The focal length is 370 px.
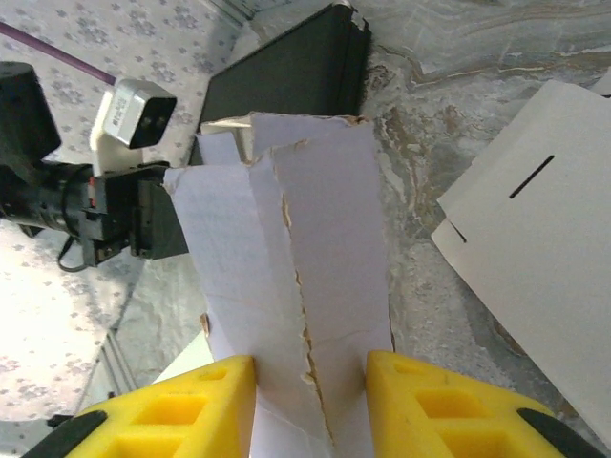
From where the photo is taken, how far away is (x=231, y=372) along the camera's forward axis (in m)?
0.08

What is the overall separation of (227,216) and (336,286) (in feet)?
0.09

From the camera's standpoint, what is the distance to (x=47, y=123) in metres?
0.28

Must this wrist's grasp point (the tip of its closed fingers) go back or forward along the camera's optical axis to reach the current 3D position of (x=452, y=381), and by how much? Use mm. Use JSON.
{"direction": "back", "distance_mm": 20}

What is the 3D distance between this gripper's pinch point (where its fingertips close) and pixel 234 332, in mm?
22

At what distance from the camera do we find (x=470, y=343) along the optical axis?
11.19 inches

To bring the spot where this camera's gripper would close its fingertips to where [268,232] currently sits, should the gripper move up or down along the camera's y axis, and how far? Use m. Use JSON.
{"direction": "up", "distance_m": 0.035}

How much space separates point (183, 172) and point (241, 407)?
0.05 m

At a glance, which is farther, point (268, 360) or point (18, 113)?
point (18, 113)

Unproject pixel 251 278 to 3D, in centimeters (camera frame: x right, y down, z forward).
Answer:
(-1.2, 1.1, 8.3)

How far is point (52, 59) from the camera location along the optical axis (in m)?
0.62

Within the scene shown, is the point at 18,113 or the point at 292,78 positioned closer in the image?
the point at 18,113

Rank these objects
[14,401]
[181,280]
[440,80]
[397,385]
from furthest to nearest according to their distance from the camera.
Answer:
[14,401]
[181,280]
[440,80]
[397,385]

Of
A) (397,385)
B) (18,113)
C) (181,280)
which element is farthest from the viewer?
(181,280)

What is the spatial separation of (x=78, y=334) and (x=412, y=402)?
2.894ft

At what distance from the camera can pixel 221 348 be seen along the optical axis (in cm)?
10.5

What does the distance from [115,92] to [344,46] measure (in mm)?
261

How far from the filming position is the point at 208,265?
0.09 meters

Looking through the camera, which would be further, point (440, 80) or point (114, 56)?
point (114, 56)

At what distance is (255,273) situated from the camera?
0.269 feet

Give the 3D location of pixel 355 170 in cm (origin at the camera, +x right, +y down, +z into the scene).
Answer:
(1.1, -1.3, 8.2)

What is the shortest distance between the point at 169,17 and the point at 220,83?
25.3cm

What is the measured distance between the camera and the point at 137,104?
247mm

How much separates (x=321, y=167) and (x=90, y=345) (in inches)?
35.28

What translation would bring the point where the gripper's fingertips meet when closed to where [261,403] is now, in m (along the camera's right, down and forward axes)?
(-0.013, 0.011, 0.006)

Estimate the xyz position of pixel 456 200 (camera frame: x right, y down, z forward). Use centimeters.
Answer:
(12.9, -2.5, 32.1)

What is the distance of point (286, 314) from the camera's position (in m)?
0.08
